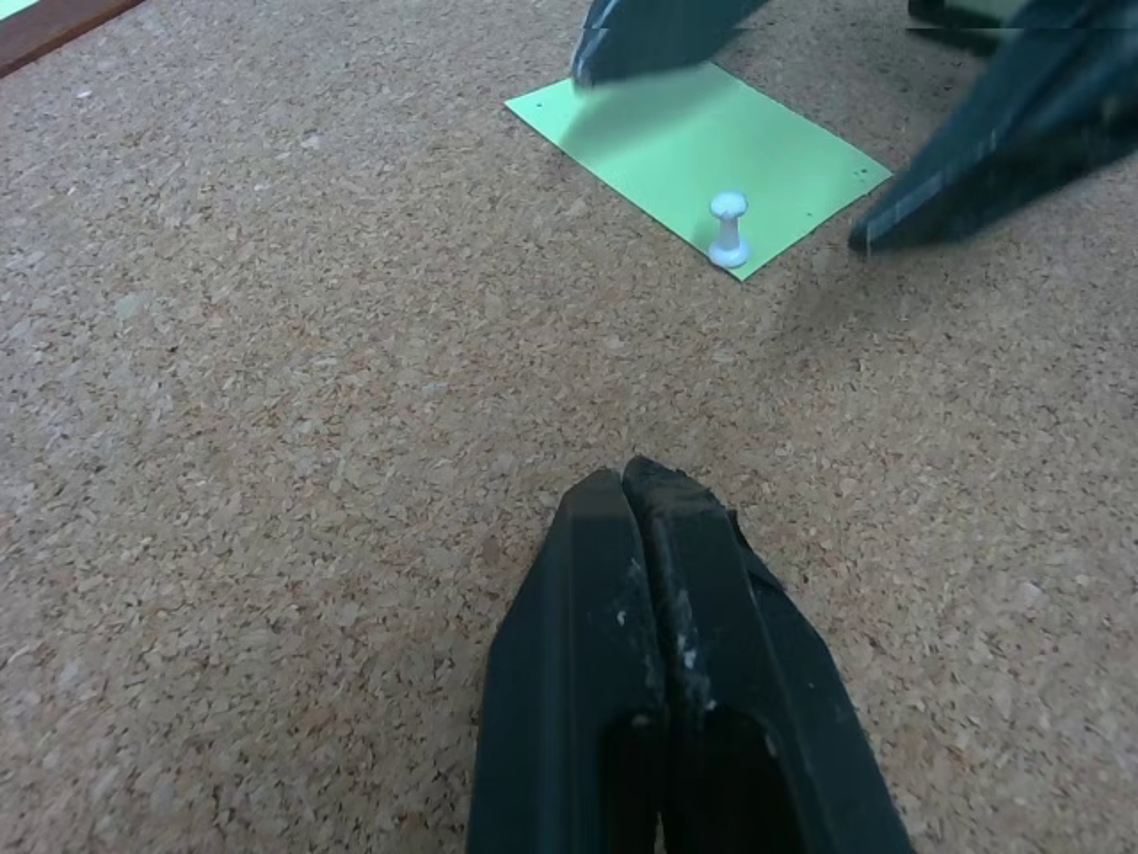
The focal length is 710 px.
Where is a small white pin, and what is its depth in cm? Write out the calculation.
Pixel: (728, 230)
Endpoints: (728, 193), (728, 269)
Size in the image = 269 - 193 = 76 px
Real size ≈ 1.4 cm
Distance = focal length × real size / size in the image = 710 × 1.4 / 76 = 13.1 cm
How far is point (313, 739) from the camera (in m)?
0.089
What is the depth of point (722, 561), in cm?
7.1
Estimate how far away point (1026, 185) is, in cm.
9.4
